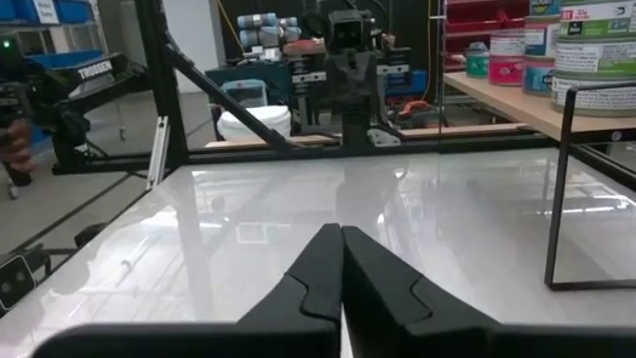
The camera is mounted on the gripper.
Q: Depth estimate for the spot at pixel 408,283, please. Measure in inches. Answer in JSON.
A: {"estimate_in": 3}
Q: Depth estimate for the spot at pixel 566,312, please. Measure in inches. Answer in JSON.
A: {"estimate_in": 13}
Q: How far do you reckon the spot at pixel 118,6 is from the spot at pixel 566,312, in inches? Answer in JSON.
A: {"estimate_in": 210}
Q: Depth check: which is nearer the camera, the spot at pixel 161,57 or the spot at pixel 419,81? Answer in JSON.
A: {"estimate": "spot at pixel 161,57"}
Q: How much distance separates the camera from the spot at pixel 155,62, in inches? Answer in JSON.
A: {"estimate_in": 28}
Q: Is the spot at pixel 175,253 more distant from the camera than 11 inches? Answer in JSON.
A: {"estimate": true}
